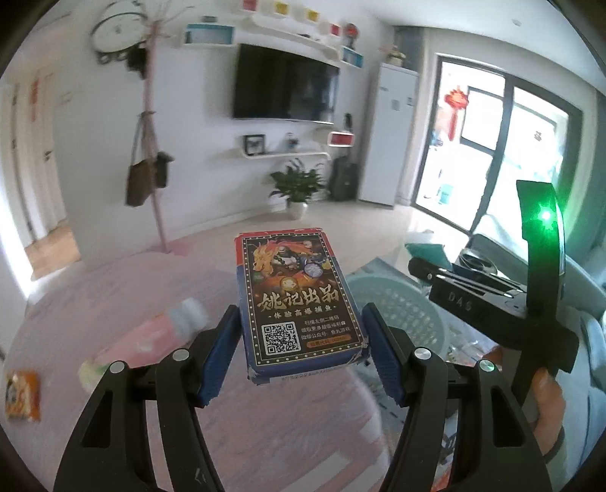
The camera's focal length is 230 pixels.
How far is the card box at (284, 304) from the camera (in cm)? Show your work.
Physical size ≈ 5.5 cm
Edges: (240, 310), (351, 296)
Size in pixels = √((351 - 240)² + (310 - 296)²) = 112 px
Distance = focal length · physical size / size in pixels = 230 · 5.5 / 112 = 11.3 cm
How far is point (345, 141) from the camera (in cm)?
220.1
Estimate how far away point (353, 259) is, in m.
1.697
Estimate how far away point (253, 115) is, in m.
1.535
